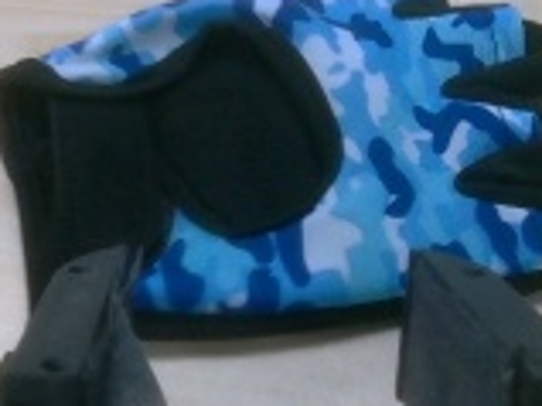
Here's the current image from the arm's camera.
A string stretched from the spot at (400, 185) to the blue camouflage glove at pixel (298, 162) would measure 22 millimeters.
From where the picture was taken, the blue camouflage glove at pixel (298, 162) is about 159 millimeters away.
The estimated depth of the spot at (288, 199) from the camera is 153 millimeters.
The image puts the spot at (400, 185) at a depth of 153 millimeters.
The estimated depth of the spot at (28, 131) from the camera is 162 millimeters.
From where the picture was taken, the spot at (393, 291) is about 144 millimeters away.
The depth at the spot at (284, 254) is 146 millimeters.
